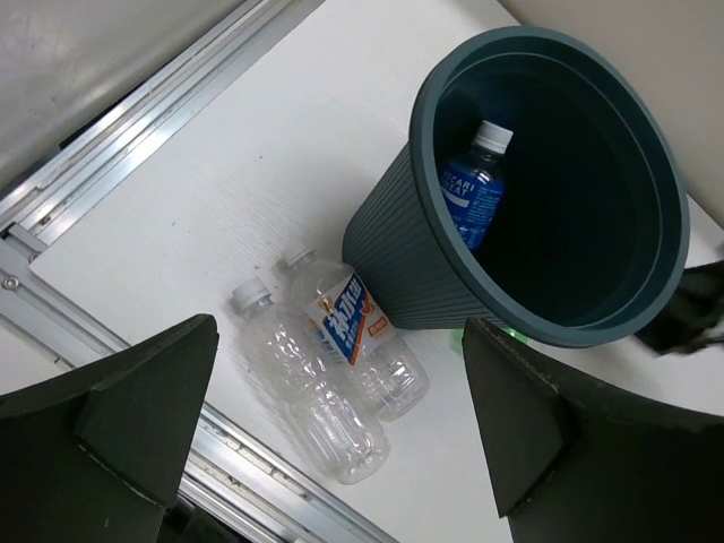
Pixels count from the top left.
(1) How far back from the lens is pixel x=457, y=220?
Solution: Roughly 40.4 centimetres.
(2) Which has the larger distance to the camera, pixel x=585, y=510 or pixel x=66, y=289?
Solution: Pixel x=66, y=289.
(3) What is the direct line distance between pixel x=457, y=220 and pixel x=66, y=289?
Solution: Roughly 36.0 centimetres.
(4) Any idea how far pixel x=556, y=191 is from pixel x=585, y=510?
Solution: Roughly 39.7 centimetres.
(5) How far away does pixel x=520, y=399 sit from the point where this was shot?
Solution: Roughly 9.7 centimetres.
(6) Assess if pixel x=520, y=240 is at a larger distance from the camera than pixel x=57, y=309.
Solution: Yes.
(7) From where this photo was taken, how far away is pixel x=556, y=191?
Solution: Roughly 41.8 centimetres.
